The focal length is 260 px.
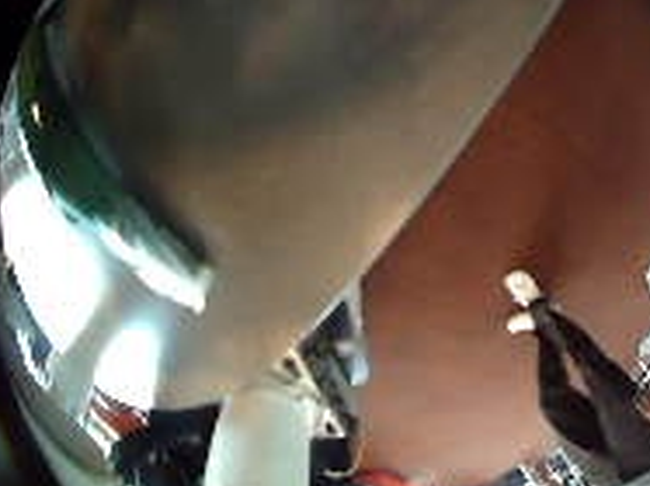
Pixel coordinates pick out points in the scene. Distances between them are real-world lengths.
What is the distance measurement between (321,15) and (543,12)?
65mm

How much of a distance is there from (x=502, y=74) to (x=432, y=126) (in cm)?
2.6

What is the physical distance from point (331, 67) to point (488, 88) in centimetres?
4.5

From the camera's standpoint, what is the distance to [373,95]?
65 mm

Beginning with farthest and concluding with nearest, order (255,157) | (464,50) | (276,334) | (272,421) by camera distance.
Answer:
(272,421) > (276,334) > (255,157) > (464,50)

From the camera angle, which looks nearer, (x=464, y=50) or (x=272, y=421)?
(x=464, y=50)

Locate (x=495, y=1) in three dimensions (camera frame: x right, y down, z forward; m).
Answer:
(0.037, -0.068, 0.043)

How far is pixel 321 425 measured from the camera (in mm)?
300

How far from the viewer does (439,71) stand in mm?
58

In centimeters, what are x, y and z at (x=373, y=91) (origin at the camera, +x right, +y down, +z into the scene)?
(1.0, -4.1, 6.5)

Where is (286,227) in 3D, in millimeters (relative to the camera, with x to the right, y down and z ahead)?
(-13, -5, 90)

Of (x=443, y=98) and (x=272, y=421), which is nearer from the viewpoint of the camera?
(x=443, y=98)

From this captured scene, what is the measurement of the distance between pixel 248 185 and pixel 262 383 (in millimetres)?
232

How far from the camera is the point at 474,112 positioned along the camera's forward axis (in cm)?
6.0

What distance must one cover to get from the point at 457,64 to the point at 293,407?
29.8 cm

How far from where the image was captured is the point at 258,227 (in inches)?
3.64

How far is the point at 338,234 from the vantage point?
0.09m

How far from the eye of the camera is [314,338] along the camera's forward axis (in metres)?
0.29

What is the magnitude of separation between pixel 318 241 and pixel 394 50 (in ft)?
0.20

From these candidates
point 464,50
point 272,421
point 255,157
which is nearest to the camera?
point 464,50

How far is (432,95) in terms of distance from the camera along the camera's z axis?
0.201 feet

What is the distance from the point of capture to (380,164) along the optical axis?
74mm
